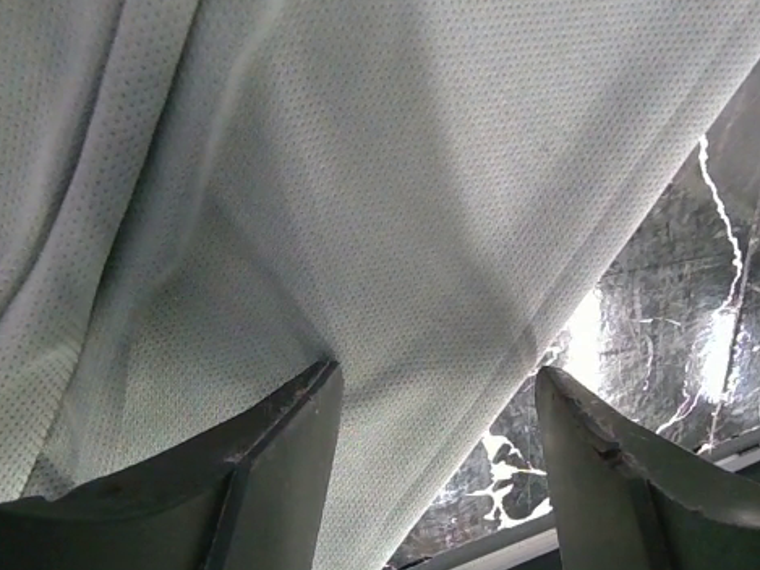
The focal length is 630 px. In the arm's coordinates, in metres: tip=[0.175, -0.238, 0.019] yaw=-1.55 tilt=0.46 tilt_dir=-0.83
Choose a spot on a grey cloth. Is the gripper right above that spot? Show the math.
Grey cloth: at (239, 143)
Where the gripper would land: (423, 366)
Offset right in the image ≈ -0.034 m
Offset up in the image ≈ 0.058 m
Image right, in the arm's axes = (cos(yaw), sin(yaw)) = (cos(-1.55), sin(-1.55)) = (0.021, -1.000)
Image up, in the arm's axes = (-sin(yaw), cos(yaw)) = (1.000, 0.021)
Move = offset right * image right + offset up * image up = -0.034 * (0.021, -1.000) + 0.058 * (1.000, 0.021) = (0.057, 0.035) m
Target = tip + move = (0.175, -0.238) + (0.057, 0.035) = (0.232, -0.203) m
Distance to move = sqrt(0.057^2 + 0.035^2) = 0.067 m
Lined up (within 0.02 m)? 0.067 >= 0.02, so no
